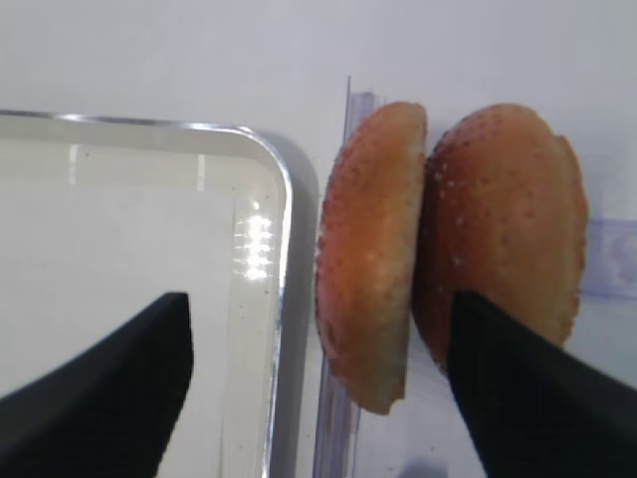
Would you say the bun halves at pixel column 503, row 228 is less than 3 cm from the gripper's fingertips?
No
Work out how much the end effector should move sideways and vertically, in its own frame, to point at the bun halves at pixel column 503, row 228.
4.6 cm to the right; 2.2 cm up
